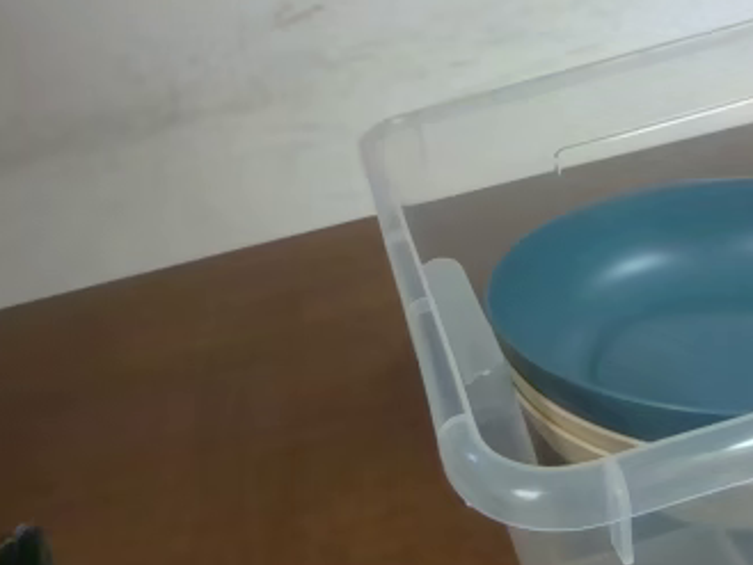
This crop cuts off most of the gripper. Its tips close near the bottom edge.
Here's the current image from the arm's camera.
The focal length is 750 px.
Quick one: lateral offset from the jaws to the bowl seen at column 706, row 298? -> The lateral move that lines the hand up with the bowl seen at column 706, row 298 is 14.2 cm right.
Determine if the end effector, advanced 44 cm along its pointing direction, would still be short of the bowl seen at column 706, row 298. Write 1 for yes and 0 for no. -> 0
